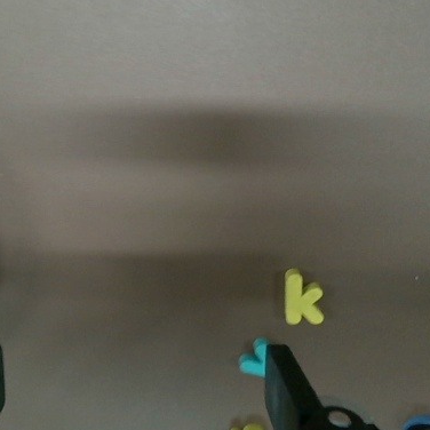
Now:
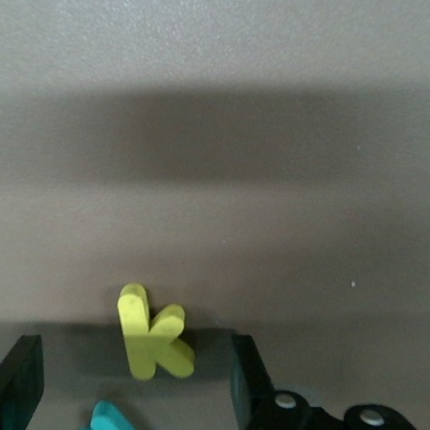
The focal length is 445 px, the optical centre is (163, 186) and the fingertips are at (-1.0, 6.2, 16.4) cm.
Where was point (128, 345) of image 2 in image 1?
[287, 303]
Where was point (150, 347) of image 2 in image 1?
[300, 304]
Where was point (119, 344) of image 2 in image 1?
[281, 301]
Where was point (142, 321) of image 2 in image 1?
[299, 290]
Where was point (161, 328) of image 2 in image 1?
[309, 295]
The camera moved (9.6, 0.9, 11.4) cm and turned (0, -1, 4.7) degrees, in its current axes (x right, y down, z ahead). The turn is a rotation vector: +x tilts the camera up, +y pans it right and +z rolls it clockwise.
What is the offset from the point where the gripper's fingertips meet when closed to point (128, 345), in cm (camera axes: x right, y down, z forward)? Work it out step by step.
Same point in image 1: (287, 303)
Lens distortion: small
Without the rotation = (287, 303) rotated by (0, 1, -4.7) degrees = (305, 293)
Parallax in x = 305 - 128 = 177 px
Pixels from centre = 305 - 163 = 142 px
Depth = (focal length · move right - pixels from centre · move ahead) / parallax = (445 · 9.6 - 142 · 11.4) / 177 = (4272 - 1618.8) / 177 = 2653.2 / 177 = 15.0 cm
Right of the camera = (x - centre x) · depth / focal length = (128 - 163) · 15.0 / 445 = -1.2 cm
Down from the camera = (y - centre y) · depth / focal length = (345 - 186) · 15.0 / 445 = 5.4 cm
Offset = (right, down, depth) - fingertips = (-1.2, 5.4, 15.0) - (-1.0, 6.2, 16.4) = (-0.2, -0.8, -1.4) cm
Would closing now pinch that exact spot? yes
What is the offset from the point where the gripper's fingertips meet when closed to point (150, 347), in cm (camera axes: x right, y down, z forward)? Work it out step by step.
Same point in image 1: (300, 304)
Lens distortion: small
Without the rotation = (300, 304) rotated by (0, 1, -4.7) degrees = (318, 293)
Parallax in x = 318 - 150 = 168 px
Pixels from centre = 318 - 163 = 155 px
Depth = (focal length · move right - pixels from centre · move ahead) / parallax = (445 · 9.6 - 155 · 11.4) / 168 = (4272 - 1767) / 168 = 2505 / 168 = 14.9 cm
Right of the camera = (x - centre x) · depth / focal length = (150 - 163) · 14.9 / 445 = -0.4 cm
Down from the camera = (y - centre y) · depth / focal length = (347 - 186) · 14.9 / 445 = 5.4 cm
Offset = (right, down, depth) - fingertips = (-0.4, 5.4, 14.9) - (-1.0, 6.2, 16.4) = (0.6, -0.8, -1.5) cm
Would closing now pinch that exact spot? yes
